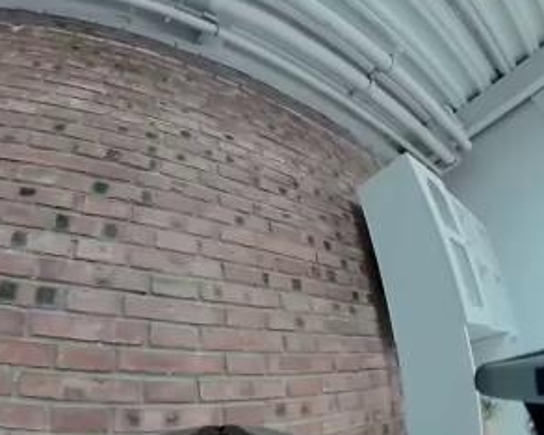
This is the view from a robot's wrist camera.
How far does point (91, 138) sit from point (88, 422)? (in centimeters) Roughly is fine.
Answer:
70 cm
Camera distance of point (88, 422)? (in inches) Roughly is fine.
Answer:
13 in
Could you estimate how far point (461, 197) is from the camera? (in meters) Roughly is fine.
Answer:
1.96 m
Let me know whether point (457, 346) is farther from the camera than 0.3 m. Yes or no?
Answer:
yes
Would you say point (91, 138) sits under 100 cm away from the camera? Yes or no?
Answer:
yes
